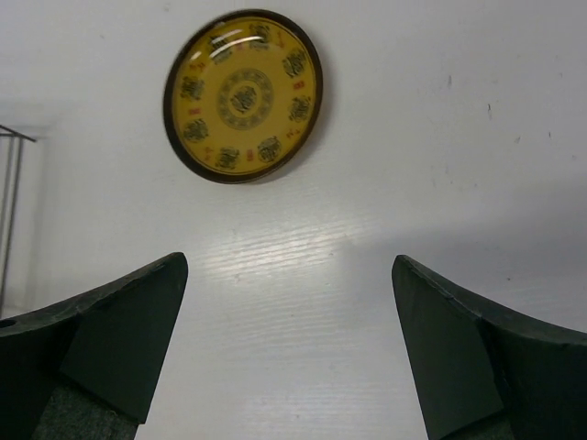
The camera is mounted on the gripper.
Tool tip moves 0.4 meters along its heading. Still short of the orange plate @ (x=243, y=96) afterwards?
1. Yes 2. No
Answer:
2. No
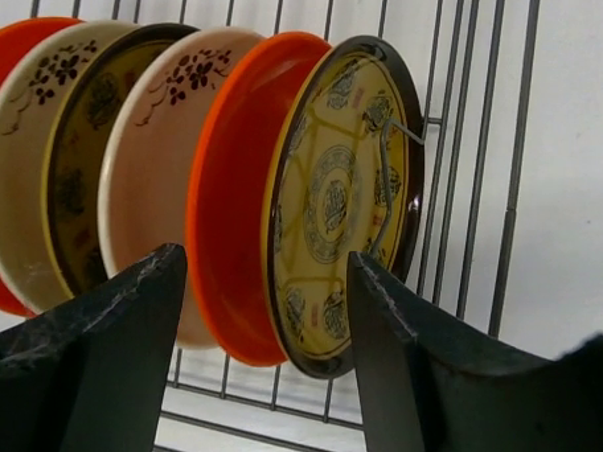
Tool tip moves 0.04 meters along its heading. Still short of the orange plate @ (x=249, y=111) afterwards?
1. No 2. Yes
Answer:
2. Yes
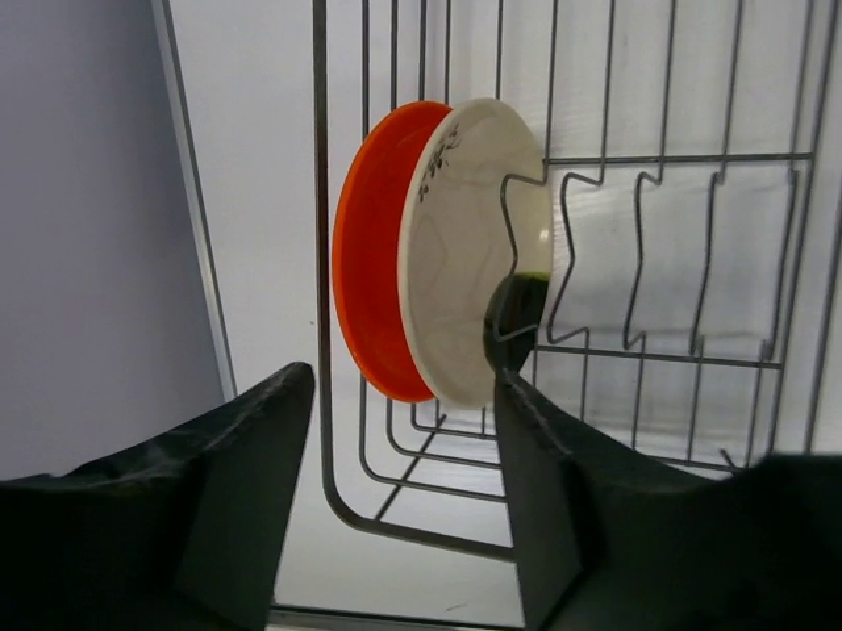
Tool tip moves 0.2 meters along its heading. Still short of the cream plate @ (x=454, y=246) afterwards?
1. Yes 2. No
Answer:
2. No
